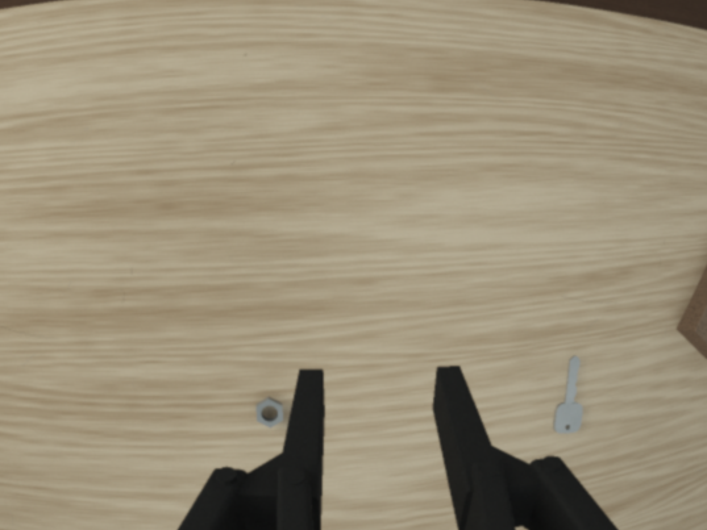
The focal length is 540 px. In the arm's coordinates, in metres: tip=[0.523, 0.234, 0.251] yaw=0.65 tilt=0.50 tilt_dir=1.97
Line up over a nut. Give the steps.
Nut: pixel (266, 420)
Going straight down, the gripper lands at: (321, 331)
Offset right in the picture ≈ -0.035 m
Offset up in the picture ≈ -0.054 m
Picture right, in the arm's axes = (cos(yaw), sin(yaw)) = (cos(0.65), sin(0.65)) = (0.796, 0.605)
Picture up, in the arm's axes = (-sin(yaw), cos(yaw)) = (-0.605, 0.796)
Move = offset right · picture right + offset up · picture up = -0.035 · (0.796, 0.605) + (-0.054) · (-0.605, 0.796) = (0.005, -0.064) m
Goal = tip + move = (0.523, 0.234) + (0.005, -0.064) = (0.528, 0.170) m
Length of the move = √(0.005² + (-0.064)²) = 0.064 m
Lined up before the move (within 0.02 m)? 0.064 ≥ 0.02, so no
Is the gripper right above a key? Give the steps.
Key: pixel (569, 408)
Going straight down, the gripper lands at: (321, 331)
Offset right in the picture ≈ 0.173 m
Offset up in the picture ≈ -0.063 m
Picture right, in the arm's axes = (cos(yaw), sin(yaw)) = (cos(0.65), sin(0.65)) = (0.796, 0.605)
Picture up, in the arm's axes = (-sin(yaw), cos(yaw)) = (-0.605, 0.796)
Move = offset right · picture right + offset up · picture up = 0.173 · (0.796, 0.605) + (-0.063) · (-0.605, 0.796) = (0.176, 0.055) m
Goal = tip + move = (0.523, 0.234) + (0.176, 0.055) = (0.699, 0.289) m
Length of the move = √(0.176² + 0.055²) = 0.184 m
Lined up (within 0.02 m)? 0.184 ≥ 0.02, so no
